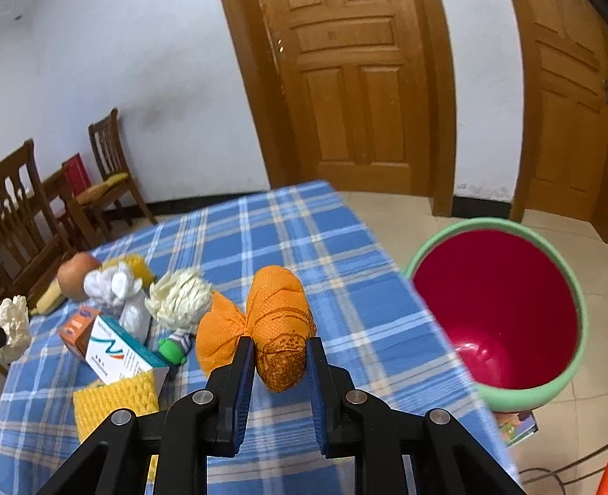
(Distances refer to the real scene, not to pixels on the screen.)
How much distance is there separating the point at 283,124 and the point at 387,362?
1.435 metres

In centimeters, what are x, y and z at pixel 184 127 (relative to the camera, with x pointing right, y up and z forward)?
(-67.7, 72.1, 138.4)

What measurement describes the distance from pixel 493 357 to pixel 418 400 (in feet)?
1.148

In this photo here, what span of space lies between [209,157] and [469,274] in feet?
4.898

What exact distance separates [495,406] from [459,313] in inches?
10.20

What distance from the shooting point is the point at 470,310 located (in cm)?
37.8

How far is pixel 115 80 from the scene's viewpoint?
121.7cm

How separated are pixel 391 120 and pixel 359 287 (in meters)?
1.323

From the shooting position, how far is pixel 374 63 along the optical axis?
3.663 ft

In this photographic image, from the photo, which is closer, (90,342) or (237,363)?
(237,363)

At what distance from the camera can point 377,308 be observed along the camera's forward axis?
0.225 m

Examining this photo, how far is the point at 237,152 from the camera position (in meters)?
1.419

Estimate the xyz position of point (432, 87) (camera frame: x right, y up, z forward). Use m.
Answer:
(0.615, 0.764, 1.032)

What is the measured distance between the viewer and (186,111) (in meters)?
1.316

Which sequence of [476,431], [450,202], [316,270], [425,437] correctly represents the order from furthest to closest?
[450,202], [316,270], [476,431], [425,437]

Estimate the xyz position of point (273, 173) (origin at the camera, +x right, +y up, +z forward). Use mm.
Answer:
(-157, 401, 1433)

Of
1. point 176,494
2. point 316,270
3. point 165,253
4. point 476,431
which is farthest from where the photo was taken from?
point 165,253

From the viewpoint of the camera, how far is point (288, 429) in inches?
5.89

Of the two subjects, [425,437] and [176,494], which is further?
[425,437]

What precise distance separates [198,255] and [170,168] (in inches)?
61.04

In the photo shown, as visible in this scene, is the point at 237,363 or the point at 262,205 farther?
the point at 262,205

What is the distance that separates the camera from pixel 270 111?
125.5 cm

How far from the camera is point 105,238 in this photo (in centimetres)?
138.5
